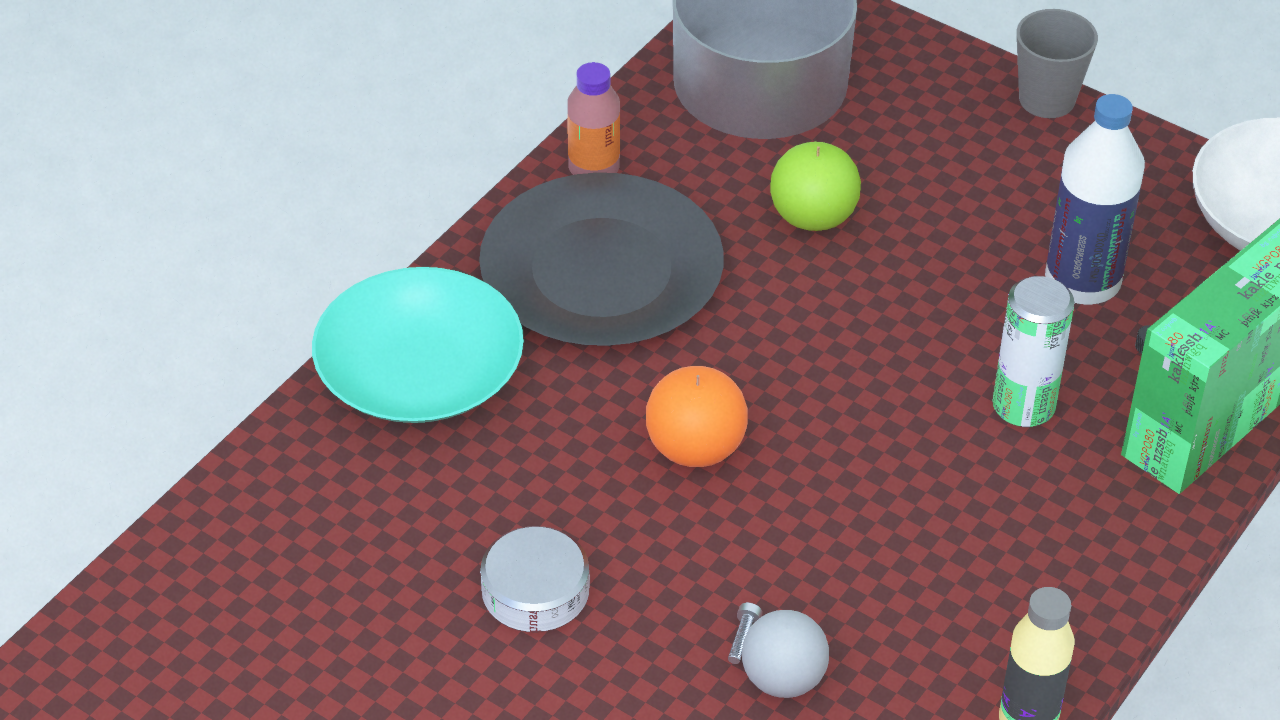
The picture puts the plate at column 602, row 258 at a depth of 2.40 meters.
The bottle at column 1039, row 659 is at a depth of 1.99 meters.
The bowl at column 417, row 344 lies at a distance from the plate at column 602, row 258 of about 0.19 meters.
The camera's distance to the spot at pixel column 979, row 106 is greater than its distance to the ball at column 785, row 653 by 0.51 meters.
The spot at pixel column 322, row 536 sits 2.19 meters from the camera.
